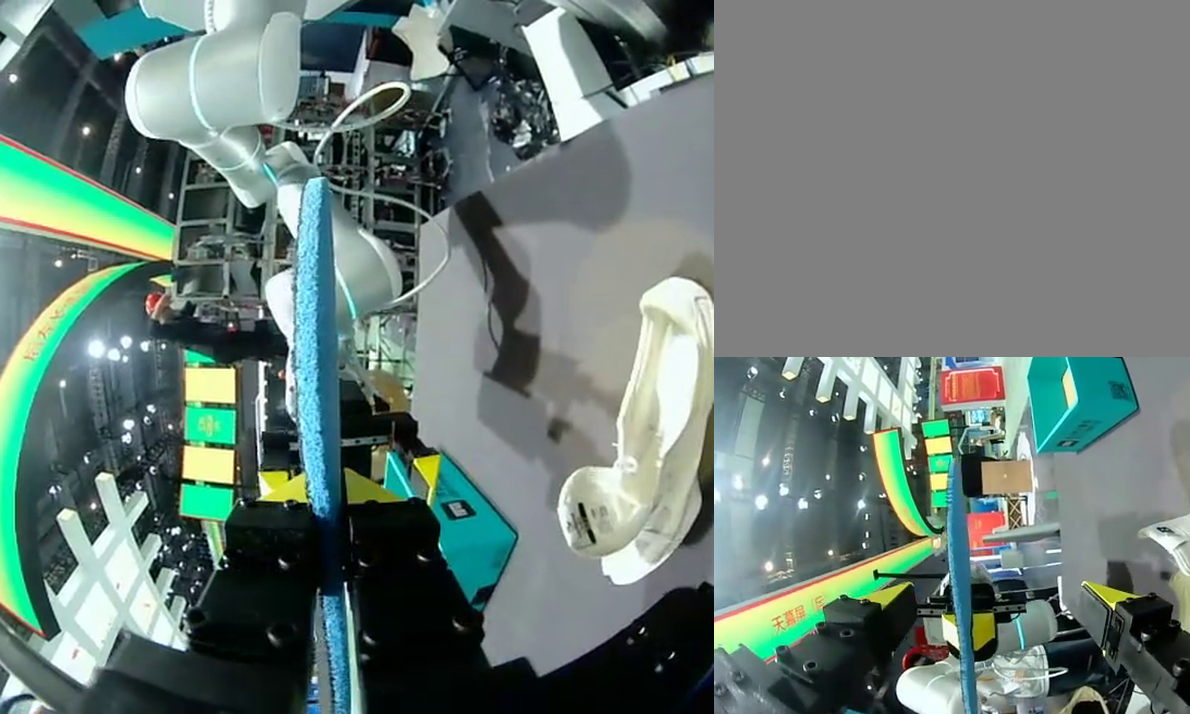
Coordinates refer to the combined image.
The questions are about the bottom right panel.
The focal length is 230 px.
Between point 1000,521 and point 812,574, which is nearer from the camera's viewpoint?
point 812,574

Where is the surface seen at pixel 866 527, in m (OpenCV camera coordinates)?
(-2.786, -0.197, 7.213)

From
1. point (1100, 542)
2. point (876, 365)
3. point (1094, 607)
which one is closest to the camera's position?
point (1094, 607)

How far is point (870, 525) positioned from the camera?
24.187 ft

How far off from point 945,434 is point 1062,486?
7088mm

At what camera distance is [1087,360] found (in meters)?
0.28

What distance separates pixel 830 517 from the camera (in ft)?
18.59

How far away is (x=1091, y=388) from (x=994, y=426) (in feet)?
22.93

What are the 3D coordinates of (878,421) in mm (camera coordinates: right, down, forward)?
(-2779, -3835, 7172)

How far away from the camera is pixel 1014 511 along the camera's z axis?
5348 mm

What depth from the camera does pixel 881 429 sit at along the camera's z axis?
732.7cm

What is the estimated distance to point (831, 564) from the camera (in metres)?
5.69

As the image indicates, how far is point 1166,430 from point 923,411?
28.985 ft

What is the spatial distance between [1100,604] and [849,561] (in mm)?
7156

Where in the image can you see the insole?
[958, 569]

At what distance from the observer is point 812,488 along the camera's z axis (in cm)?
498.0

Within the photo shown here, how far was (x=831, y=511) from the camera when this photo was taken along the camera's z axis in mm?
5690

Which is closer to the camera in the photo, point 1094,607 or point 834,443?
point 1094,607
